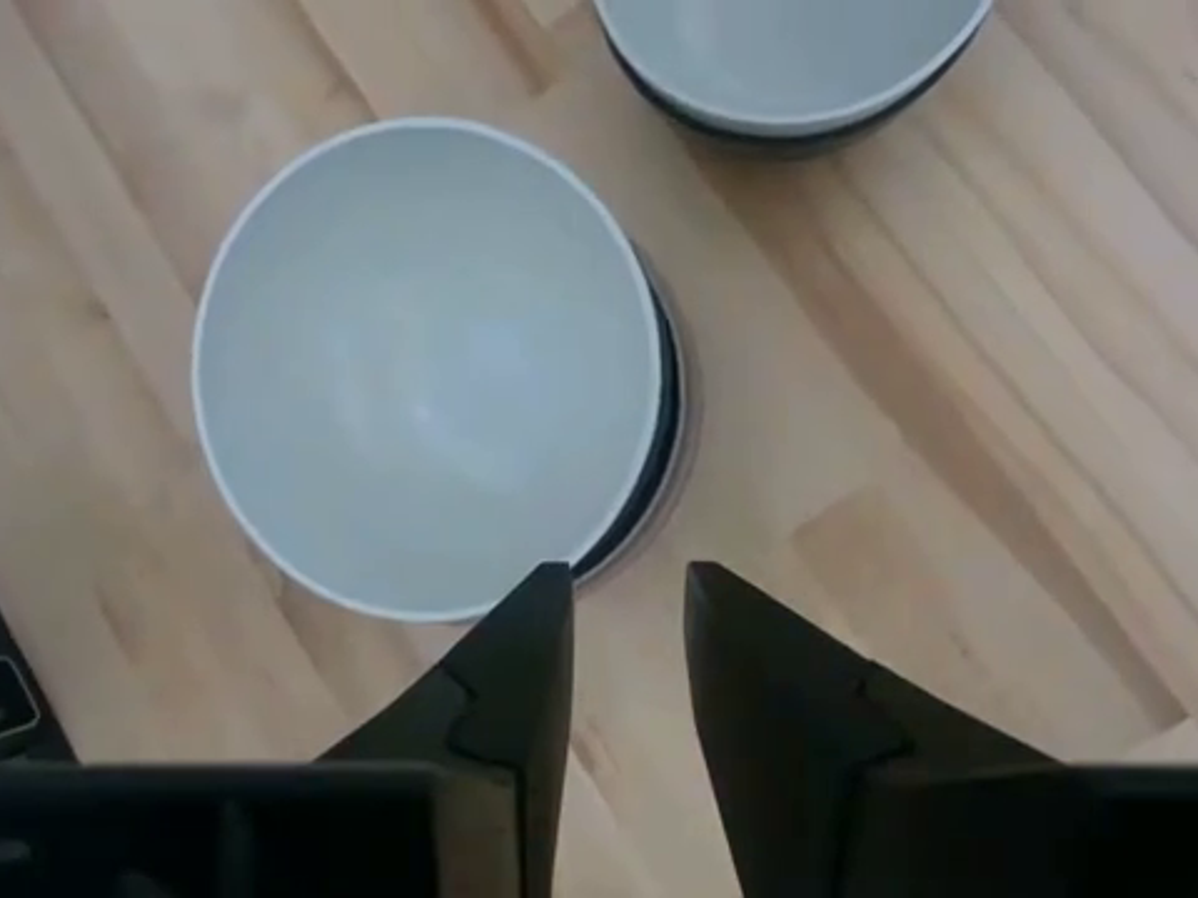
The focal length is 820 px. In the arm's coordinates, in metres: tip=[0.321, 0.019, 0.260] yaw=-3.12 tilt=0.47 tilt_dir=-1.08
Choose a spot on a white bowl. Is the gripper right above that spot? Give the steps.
White bowl: at (428, 357)
Where the gripper would land: (720, 527)
Error right in the image ≈ -0.095 m
Error up in the image ≈ 0.061 m
Image right, in the arm's axes = (cos(yaw), sin(yaw)) = (cos(-3.12), sin(-3.12)) = (-1.000, -0.022)
Image up, in the arm's axes = (-sin(yaw), cos(yaw)) = (0.022, -1.000)
Move = error right × image right + error up × image up = -0.095 × (-1.000, -0.022) + 0.061 × (0.022, -1.000) = (0.096, -0.059) m
Target = tip + move = (0.321, 0.019) + (0.096, -0.059) = (0.417, -0.040) m
Length of the move = √(0.096² + (-0.059)²) = 0.113 m
Lined up (within 0.02 m)? 0.113 ≥ 0.02, so no
